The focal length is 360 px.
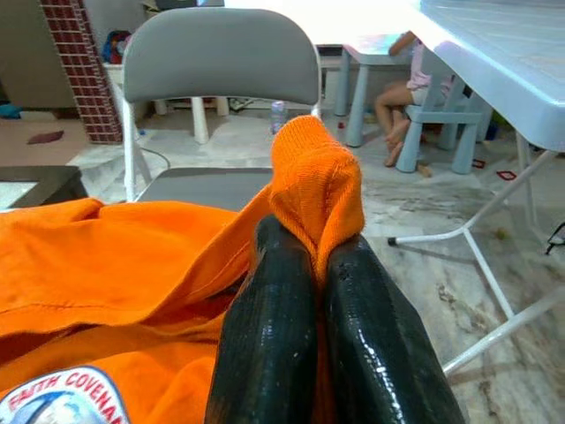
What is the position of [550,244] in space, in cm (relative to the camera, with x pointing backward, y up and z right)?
(-124.8, -11.5, 94.4)

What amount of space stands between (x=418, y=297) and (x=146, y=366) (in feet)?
3.497

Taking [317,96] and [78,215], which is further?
[317,96]

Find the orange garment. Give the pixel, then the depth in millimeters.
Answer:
(316,180), 74 millimeters

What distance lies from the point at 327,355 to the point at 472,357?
3.138ft

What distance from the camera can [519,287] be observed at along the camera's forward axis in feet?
3.612

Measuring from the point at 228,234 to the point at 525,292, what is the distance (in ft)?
4.127

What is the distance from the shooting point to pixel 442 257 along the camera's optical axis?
3.961ft

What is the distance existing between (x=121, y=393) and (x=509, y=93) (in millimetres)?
486

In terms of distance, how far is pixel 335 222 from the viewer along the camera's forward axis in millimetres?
74

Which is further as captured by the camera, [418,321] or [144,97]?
[144,97]

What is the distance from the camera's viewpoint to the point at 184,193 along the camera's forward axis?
2.692 feet

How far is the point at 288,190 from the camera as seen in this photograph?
7.6 cm

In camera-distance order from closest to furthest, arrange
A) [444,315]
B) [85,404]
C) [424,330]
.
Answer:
[424,330]
[85,404]
[444,315]

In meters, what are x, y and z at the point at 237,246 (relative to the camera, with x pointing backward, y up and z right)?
(-0.116, -0.011, -0.015)

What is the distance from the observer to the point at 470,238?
1.074 meters

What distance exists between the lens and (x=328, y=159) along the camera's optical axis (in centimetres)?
7.4

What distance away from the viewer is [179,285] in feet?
0.438
